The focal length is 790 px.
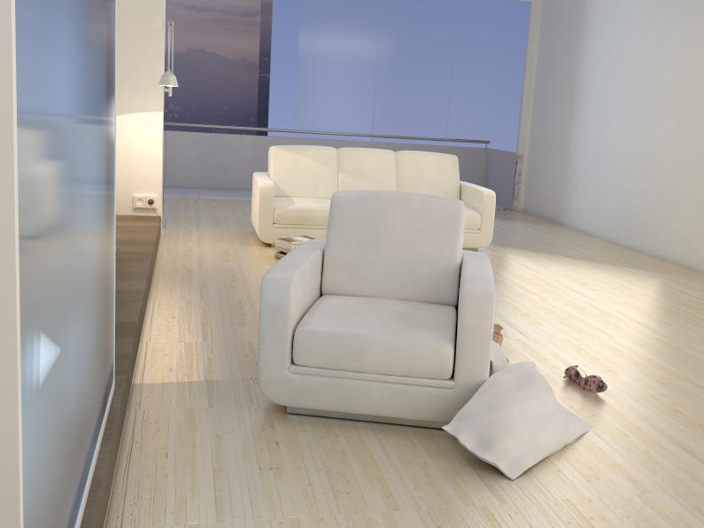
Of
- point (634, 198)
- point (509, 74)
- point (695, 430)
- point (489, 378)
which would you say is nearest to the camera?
point (489, 378)

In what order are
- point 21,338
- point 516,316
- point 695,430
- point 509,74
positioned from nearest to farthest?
point 21,338 < point 695,430 < point 516,316 < point 509,74

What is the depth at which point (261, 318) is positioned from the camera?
311 cm

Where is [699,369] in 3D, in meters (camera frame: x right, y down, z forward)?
(1.82, 0.55, 4.05)

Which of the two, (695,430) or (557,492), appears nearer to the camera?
(557,492)

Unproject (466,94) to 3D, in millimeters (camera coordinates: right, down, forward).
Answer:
(1490, -2212, 10147)

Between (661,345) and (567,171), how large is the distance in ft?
17.0

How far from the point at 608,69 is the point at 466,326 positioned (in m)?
6.36

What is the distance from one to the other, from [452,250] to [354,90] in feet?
21.9

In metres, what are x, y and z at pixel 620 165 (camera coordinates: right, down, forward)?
(2.83, -1.04, 8.16)

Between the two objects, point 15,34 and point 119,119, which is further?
point 119,119

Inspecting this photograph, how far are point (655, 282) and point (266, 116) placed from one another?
1245 cm

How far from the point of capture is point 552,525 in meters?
2.42

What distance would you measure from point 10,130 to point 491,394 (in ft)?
7.15

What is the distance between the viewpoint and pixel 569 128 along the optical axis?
365 inches

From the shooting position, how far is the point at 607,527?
2.42 metres

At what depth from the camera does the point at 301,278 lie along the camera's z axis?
3212 millimetres

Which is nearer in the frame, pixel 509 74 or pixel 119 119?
pixel 119 119

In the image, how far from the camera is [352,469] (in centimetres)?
274

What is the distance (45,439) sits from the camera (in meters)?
1.46

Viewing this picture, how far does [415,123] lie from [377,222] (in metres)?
6.73

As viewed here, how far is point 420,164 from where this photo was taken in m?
7.59

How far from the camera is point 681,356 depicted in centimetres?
427
